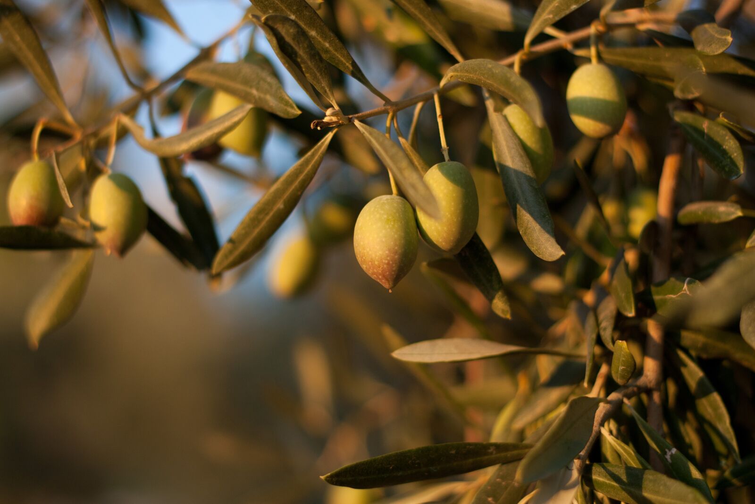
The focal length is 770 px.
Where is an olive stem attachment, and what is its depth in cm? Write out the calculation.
Location: (441, 127)
Edges: (436, 93), (446, 160)
Apparent span = sqrt((446 - 436)^2 + (160 - 93)^2) = 68 px
Real span: about 1.7 cm
Distance = focal length * real span / apparent span = 770 * 1.7 / 68 = 19.2 cm
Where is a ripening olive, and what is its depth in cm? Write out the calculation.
Location: (386, 239)
Edges: (386, 288), (387, 196)
Apparent span = sqrt((387 - 386)^2 + (288 - 196)^2) = 92 px
Real span: about 2.2 cm
Distance = focal length * real span / apparent span = 770 * 2.2 / 92 = 18.4 cm
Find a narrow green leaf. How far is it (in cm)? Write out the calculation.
Location: (425, 464)
Edges: (324, 479), (528, 447)
Apparent span = sqrt((528 - 324)^2 + (479 - 447)^2) = 206 px
Real span: about 5.3 cm
Distance = focal length * real span / apparent span = 770 * 5.3 / 206 = 19.8 cm
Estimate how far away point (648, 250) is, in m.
0.233
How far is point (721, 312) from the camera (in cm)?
15.7
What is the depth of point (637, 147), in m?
0.291
